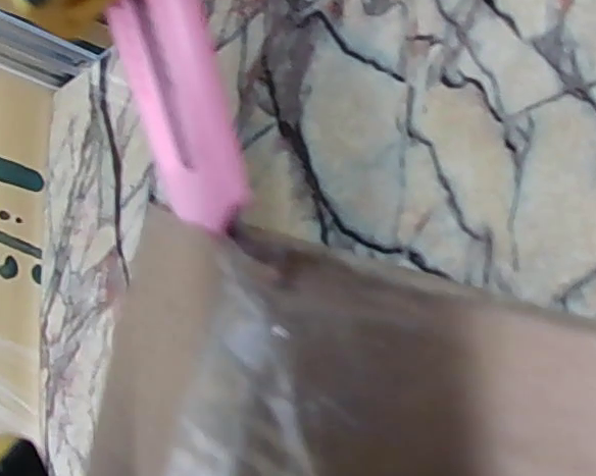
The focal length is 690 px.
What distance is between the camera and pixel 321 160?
369mm

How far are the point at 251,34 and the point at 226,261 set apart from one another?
311 mm

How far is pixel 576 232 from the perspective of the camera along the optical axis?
0.876ft

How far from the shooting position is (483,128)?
0.305 meters

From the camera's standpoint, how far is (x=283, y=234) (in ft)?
1.231

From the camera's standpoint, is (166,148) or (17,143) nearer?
(166,148)

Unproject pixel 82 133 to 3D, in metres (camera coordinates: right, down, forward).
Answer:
(-0.184, -0.085, 0.555)

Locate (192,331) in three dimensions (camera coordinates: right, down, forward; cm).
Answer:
(-2.3, 2.1, 14.9)

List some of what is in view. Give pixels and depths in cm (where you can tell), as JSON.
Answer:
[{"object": "box", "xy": [401, 464]}, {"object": "cutter", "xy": [182, 96], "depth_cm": 13.8}]

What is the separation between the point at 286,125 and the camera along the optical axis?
391 millimetres

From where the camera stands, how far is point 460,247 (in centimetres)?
30.3

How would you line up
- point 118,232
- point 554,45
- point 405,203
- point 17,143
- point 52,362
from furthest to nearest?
point 17,143
point 52,362
point 118,232
point 405,203
point 554,45

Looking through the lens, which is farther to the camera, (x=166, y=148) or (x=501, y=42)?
(x=501, y=42)

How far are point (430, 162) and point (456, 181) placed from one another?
1.9 centimetres

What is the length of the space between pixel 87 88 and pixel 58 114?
50mm

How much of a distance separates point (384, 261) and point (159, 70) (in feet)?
0.667

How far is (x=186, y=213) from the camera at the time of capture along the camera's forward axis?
0.150 metres

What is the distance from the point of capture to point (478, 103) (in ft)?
1.015
